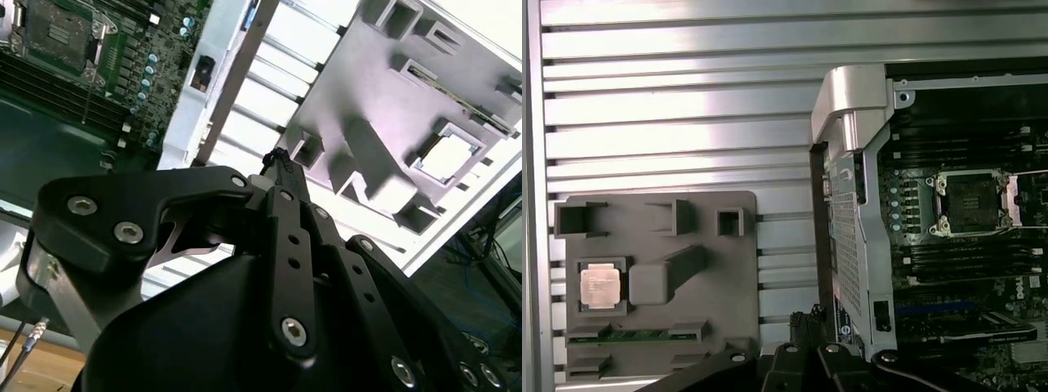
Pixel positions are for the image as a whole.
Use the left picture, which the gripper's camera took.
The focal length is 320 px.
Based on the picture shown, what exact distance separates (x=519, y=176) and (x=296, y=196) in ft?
5.03

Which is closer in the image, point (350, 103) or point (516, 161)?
point (350, 103)

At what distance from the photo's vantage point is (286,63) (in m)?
0.34

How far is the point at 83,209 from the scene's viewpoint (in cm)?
7.5

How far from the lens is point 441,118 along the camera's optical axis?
1.162 feet

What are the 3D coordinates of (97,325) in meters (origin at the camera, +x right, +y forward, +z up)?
(-0.033, 0.065, -0.027)

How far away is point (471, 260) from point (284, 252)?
126.7cm

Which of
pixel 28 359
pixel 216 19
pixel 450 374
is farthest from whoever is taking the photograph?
pixel 28 359

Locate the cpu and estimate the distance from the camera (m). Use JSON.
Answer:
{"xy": [446, 158], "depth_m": 0.362}

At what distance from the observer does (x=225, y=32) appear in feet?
0.56

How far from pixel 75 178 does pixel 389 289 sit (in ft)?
0.33

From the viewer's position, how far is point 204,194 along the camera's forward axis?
0.335 feet

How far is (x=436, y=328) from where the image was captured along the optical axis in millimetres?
90

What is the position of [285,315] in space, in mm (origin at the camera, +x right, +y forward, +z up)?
(5, 68, -25)

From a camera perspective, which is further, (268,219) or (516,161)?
(516,161)

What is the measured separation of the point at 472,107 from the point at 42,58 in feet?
1.44

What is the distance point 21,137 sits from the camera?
0.31 metres

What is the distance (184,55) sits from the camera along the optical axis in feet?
1.04
